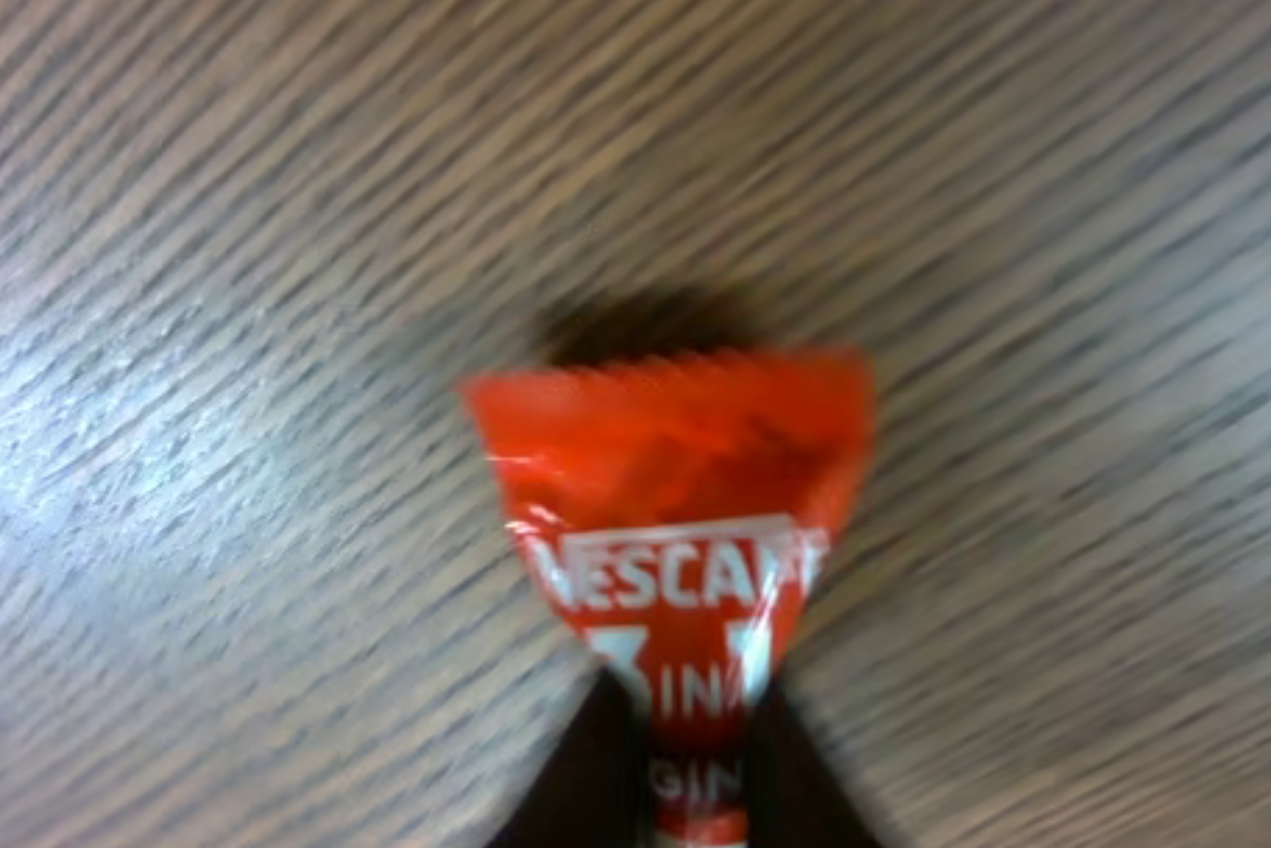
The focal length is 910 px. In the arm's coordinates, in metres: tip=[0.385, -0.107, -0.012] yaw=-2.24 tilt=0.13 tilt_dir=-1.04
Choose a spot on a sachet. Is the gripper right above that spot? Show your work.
Sachet: pixel (670, 500)
Where the gripper would land: (686, 688)
Offset right in the image ≈ -0.003 m
Offset up in the image ≈ 0.027 m
Image right, in the arm's axes = (cos(yaw), sin(yaw)) = (cos(-2.24), sin(-2.24)) = (-0.620, -0.784)
Image up, in the arm's axes = (-sin(yaw), cos(yaw)) = (0.784, -0.620)
Move = offset right · image right + offset up · image up = -0.003 · (-0.620, -0.784) + 0.027 · (0.784, -0.620) = (0.023, -0.014) m
New position = tip + move = (0.385, -0.107) + (0.023, -0.014) = (0.408, -0.121) m
Distance to move = √(0.023² + (-0.014)²) = 0.027 m
Lined up (within 0.02 m)? 0.027 ≥ 0.02, so no
